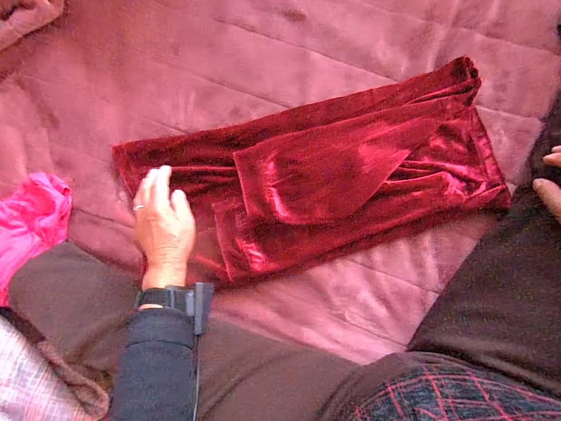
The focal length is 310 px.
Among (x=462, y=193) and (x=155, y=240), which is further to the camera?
(x=462, y=193)

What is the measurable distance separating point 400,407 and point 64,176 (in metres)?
0.624

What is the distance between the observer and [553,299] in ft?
1.266

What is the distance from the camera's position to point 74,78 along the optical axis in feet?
1.732

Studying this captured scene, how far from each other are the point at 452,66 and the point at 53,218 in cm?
68.6

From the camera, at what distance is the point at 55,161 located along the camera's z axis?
0.549 meters

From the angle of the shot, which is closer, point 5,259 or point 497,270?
point 497,270

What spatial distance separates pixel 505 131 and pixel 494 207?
12.5 centimetres

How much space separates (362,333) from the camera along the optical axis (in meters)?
0.515

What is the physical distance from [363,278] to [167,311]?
30.7 centimetres

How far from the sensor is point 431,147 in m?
0.488

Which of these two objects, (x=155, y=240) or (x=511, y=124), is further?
(x=511, y=124)

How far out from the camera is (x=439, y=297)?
49.4cm

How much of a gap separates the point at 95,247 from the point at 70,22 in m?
0.388

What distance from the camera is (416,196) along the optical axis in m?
0.478

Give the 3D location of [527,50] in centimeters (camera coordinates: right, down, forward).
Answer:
(38.1, -24.6, 47.5)

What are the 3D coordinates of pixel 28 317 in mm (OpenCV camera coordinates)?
(-399, 169, 487)

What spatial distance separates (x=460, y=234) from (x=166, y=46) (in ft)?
1.884

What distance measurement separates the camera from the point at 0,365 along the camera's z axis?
49.6cm

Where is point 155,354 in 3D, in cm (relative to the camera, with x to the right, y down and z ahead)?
(-14.3, 16.4, 35.1)

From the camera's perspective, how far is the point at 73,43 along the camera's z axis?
52.3 cm
